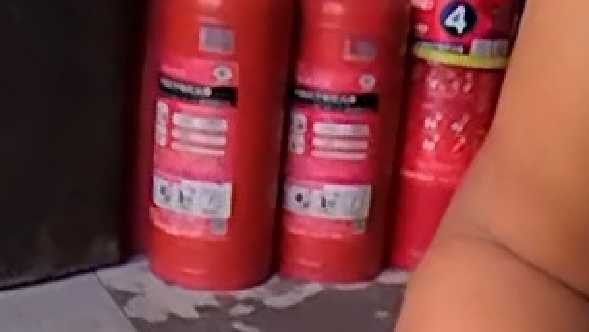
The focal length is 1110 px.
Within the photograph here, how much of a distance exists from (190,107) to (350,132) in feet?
0.564

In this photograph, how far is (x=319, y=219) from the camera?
3.749 ft

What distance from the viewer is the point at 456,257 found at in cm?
36.6

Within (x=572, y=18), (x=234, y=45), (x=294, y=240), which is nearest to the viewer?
(x=572, y=18)

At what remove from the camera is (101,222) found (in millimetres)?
1128

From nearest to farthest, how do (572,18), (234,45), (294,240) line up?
(572,18) < (234,45) < (294,240)

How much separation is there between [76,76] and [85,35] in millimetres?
40

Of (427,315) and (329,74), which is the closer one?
(427,315)

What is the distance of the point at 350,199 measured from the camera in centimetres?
113.7

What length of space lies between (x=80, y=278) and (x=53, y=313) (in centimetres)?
8.6

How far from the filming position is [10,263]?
1059mm

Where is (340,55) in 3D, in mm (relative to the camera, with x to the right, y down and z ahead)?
(45, -107, 1079)

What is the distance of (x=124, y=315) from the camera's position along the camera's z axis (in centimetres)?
102.6

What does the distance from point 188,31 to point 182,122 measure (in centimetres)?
8.8

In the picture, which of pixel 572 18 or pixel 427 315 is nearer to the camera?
pixel 572 18

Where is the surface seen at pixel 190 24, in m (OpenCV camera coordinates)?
(-0.101, -0.136, 1.072)

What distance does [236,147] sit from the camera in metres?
1.074

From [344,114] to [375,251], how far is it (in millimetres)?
157

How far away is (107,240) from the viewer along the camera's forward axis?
1.141 metres

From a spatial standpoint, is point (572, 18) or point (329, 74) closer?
point (572, 18)

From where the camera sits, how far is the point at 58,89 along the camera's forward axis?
1059mm

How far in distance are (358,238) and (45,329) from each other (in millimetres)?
344

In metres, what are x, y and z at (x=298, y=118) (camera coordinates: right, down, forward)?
(0.004, -0.048, 1.125)
